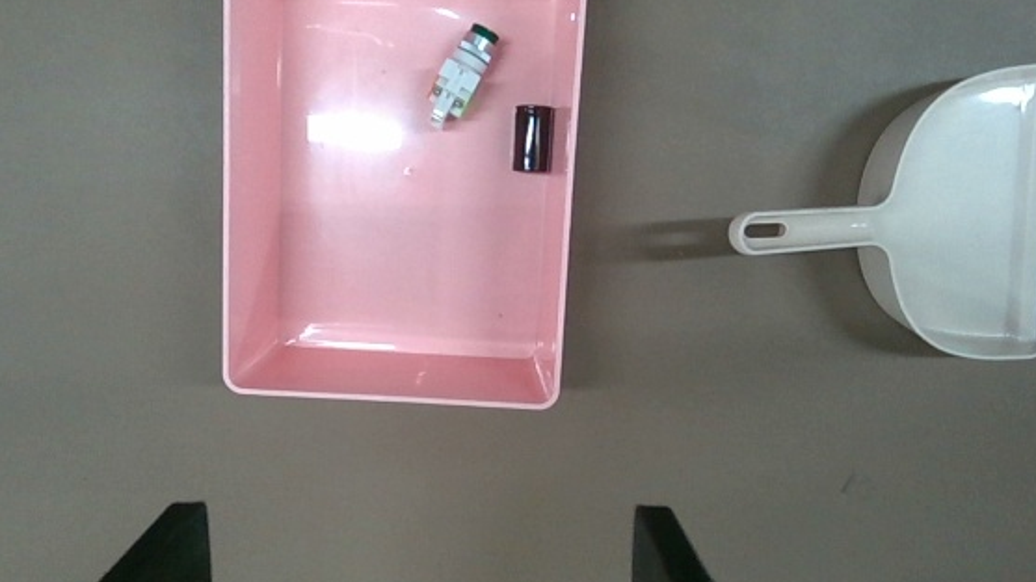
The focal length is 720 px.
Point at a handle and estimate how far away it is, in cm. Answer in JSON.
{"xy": [802, 229], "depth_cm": 52.6}
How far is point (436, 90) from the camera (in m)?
0.556
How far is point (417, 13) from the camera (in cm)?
57.4
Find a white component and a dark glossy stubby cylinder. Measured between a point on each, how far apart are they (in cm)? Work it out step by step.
White component: pixel (458, 77), depth ~ 55.0 cm
Dark glossy stubby cylinder: pixel (532, 119), depth ~ 56.2 cm
Difference in the image plane ~ 6.5 cm
Depth difference = 56.2 - 55.0 = 1.2 cm
Straight-line distance = sqrt(difference in the image plane**2 + depth difference**2) = sqrt(6.5**2 + 1.2**2) = 6.6 cm
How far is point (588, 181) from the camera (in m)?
0.590
